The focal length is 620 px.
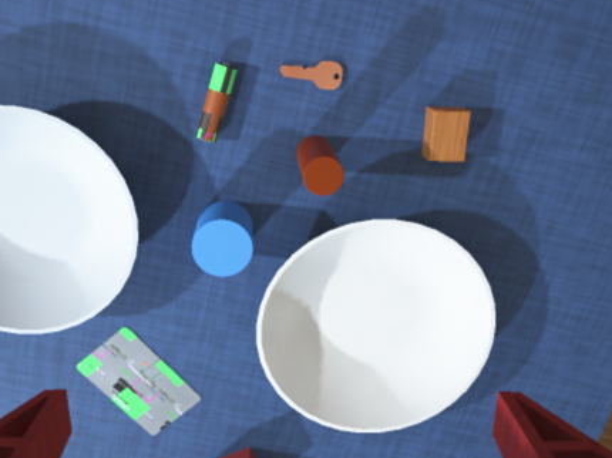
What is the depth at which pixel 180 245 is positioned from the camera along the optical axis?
445mm

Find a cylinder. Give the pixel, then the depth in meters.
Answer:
(319, 165), 0.366 meters

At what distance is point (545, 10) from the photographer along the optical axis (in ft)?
1.348

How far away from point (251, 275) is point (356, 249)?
0.079 metres

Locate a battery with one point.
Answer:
(217, 101)

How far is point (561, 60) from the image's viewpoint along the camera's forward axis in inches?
16.63

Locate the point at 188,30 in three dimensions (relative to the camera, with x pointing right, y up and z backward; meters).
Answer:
(-0.076, 0.128, -0.397)

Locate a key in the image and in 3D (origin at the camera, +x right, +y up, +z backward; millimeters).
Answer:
[316,74], at (7, 101, -409)

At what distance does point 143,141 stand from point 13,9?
114 mm

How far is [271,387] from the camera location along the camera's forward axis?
490mm

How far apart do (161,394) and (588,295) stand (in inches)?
13.28

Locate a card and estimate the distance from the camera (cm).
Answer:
(138, 381), 47.8 cm

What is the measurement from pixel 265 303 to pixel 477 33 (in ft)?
0.747

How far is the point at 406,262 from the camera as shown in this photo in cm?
45.7

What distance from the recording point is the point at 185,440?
50.1 centimetres

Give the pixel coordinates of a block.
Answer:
(446, 132)

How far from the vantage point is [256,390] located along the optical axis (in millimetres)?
490

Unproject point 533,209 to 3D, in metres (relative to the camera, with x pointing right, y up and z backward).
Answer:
(0.163, 0.014, -0.457)

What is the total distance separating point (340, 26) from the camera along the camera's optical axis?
404mm

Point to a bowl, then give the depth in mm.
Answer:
[376, 326], 474 mm
